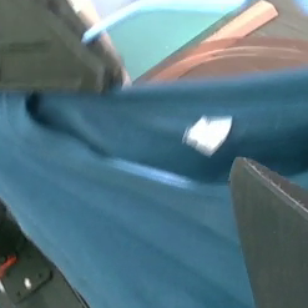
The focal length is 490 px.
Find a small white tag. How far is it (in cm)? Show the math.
Pixel: (207, 135)
Edge pixels: (193, 124), (224, 139)
Size in the image = √((224 - 193)² + (139 - 124)²) = 34 px
Physical size ≈ 1.5 cm
Depth = focal length × physical size / size in the image = 490 × 1.5 / 34 = 21.6 cm
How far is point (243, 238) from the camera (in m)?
0.136
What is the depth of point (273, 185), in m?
0.114
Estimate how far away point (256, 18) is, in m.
0.866
